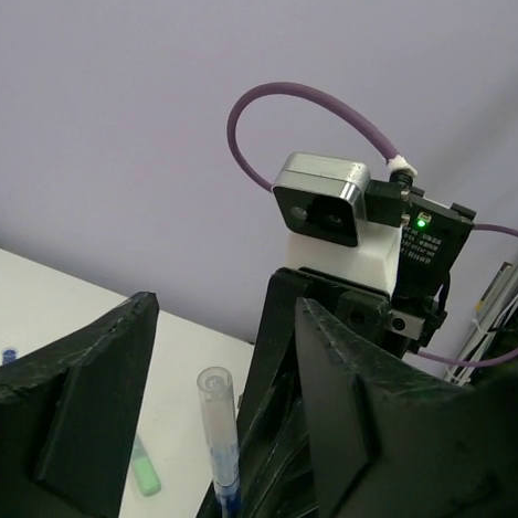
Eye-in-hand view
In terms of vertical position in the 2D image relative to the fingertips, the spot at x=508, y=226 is further up.
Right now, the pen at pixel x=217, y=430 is 41 millimetres from the gripper tips.
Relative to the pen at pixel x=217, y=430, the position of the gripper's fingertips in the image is higher.
